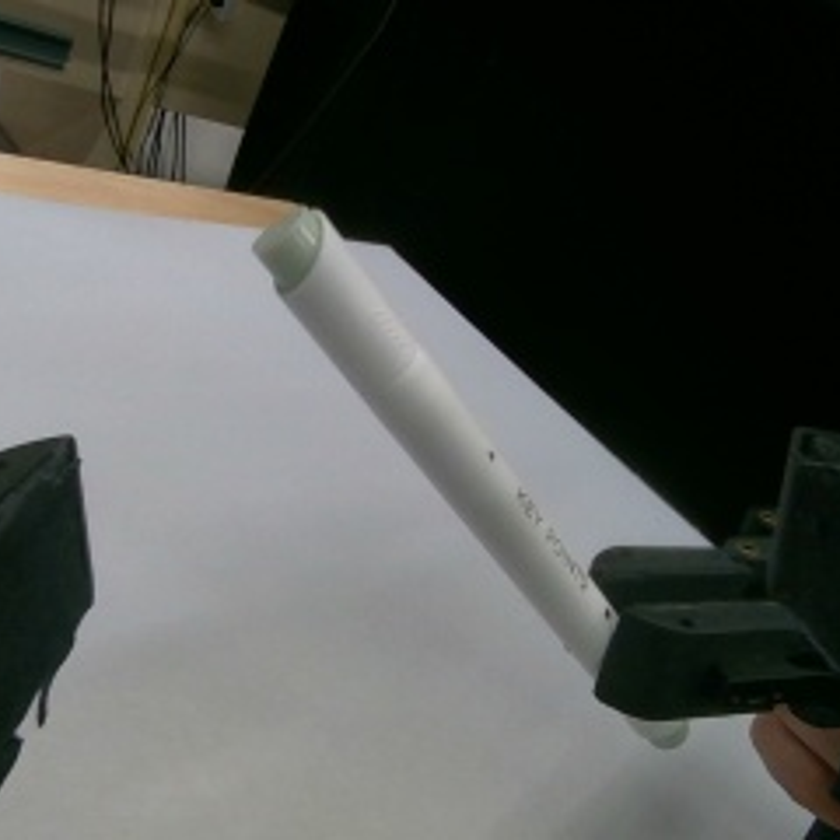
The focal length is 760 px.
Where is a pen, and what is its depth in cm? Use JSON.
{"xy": [414, 397], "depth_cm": 12.1}
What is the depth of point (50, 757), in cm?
19.5
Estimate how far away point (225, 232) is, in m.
0.50
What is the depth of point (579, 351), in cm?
132.5
